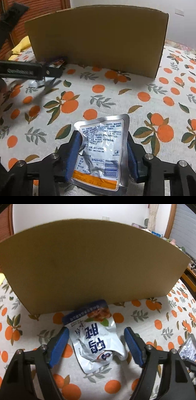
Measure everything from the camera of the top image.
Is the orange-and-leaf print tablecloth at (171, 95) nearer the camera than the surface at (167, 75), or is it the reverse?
the orange-and-leaf print tablecloth at (171, 95)
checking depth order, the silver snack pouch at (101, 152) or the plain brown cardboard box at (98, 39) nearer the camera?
the silver snack pouch
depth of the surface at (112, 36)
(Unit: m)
0.176 metres
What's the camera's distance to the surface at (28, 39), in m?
0.591 metres
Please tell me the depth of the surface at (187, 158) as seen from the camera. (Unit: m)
0.099 metres
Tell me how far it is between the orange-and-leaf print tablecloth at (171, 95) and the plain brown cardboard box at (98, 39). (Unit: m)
0.159 metres
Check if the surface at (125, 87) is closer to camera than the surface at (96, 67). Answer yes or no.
yes
